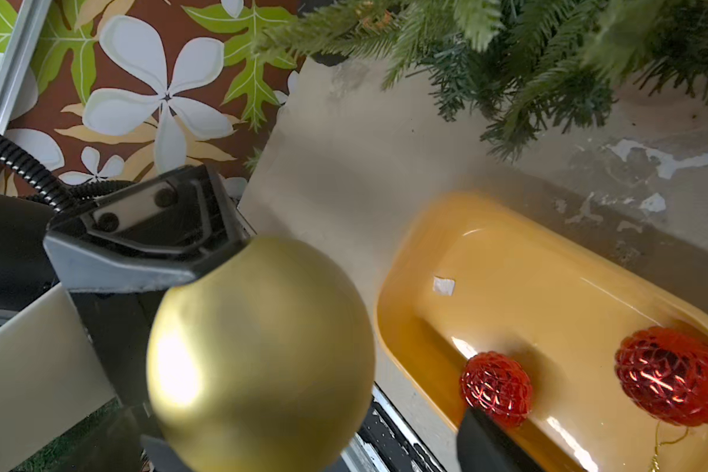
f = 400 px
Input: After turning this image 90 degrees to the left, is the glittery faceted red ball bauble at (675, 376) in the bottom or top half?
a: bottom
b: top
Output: b
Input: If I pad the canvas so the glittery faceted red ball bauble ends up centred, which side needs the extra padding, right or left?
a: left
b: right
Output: b
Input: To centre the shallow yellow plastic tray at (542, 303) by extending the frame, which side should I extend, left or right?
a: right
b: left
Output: a
